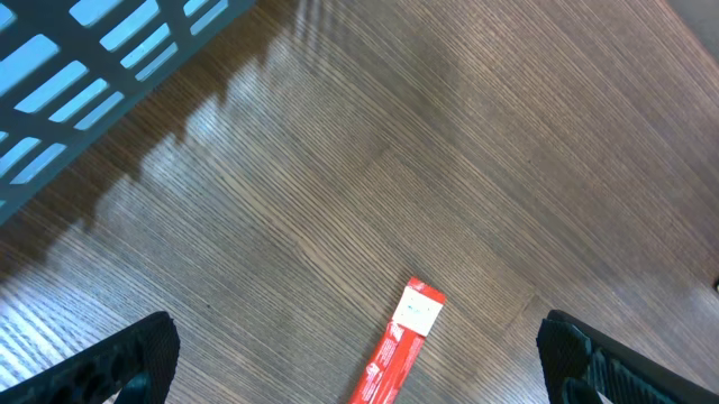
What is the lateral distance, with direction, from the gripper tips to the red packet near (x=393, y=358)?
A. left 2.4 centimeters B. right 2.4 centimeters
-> B
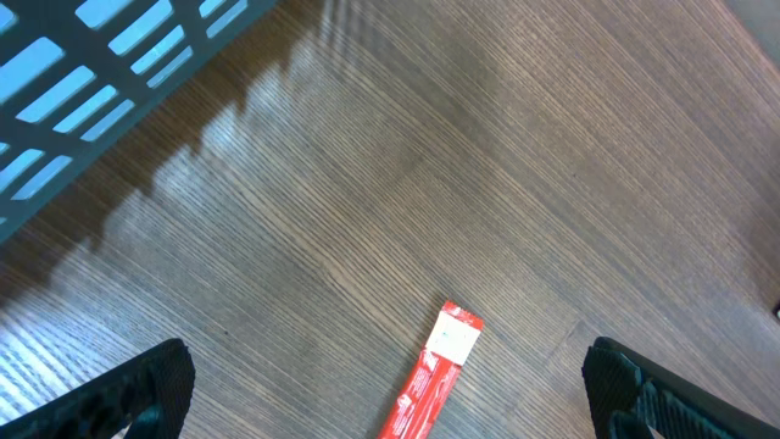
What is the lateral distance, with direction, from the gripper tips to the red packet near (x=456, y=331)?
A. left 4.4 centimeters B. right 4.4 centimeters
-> B
